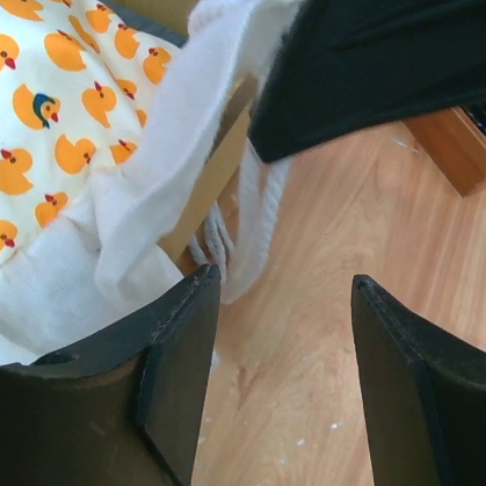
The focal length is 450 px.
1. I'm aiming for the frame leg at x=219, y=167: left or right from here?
left
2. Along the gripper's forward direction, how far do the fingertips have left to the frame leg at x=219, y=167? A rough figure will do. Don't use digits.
nine centimetres
